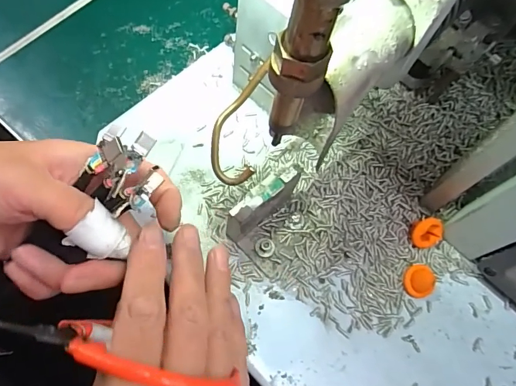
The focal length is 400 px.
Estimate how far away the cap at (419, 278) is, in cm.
24.8
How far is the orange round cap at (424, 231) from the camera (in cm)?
25.7
